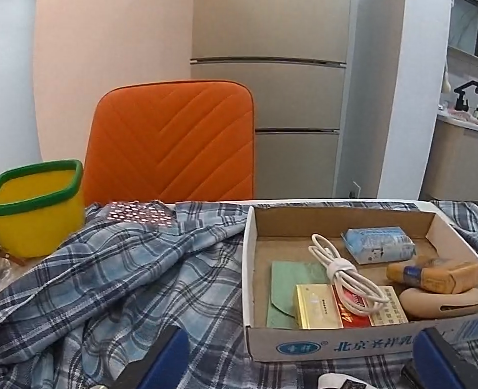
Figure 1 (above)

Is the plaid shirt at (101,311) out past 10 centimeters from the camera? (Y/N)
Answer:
Y.
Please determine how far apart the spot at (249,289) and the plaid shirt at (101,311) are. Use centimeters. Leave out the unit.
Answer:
12.6
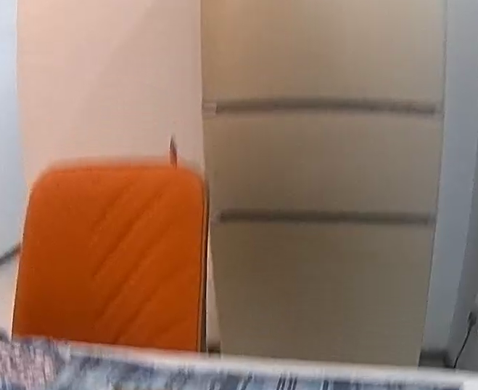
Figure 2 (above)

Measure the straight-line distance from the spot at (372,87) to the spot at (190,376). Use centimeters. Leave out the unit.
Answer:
71.3
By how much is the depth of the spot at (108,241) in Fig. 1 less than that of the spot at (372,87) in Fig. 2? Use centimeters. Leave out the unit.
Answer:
58.5
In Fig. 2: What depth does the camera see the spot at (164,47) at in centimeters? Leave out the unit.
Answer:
146.9
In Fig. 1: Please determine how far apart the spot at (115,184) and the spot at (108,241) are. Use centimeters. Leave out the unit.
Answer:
30.1
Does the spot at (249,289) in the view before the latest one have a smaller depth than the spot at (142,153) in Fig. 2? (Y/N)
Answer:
Y.
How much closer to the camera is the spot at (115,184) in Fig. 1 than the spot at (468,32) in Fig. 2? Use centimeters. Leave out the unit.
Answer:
69.8
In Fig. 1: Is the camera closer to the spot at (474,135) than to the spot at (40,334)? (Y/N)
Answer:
N.
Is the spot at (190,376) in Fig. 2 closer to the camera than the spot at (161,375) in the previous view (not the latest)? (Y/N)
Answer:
N.
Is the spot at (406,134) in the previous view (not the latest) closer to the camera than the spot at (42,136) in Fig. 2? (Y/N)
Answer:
Y.
